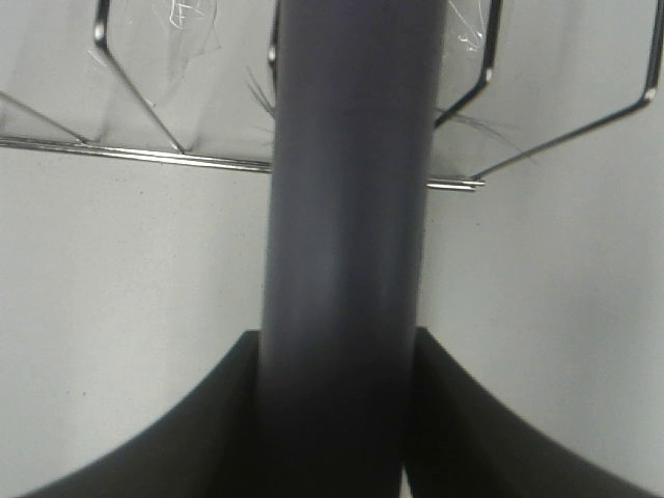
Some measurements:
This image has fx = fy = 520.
distance from camera to the brush handle @ [348, 208] in centimetres? Answer: I'd estimate 10.3 centimetres.
distance from camera to point [238, 271] in centimetres? Answer: I'd estimate 20.7 centimetres.
distance from camera to point [293, 346] in centimetres? Answer: I'd estimate 10.5 centimetres.
distance from camera to point [274, 386] in centimetres? Answer: I'd estimate 10.6 centimetres.
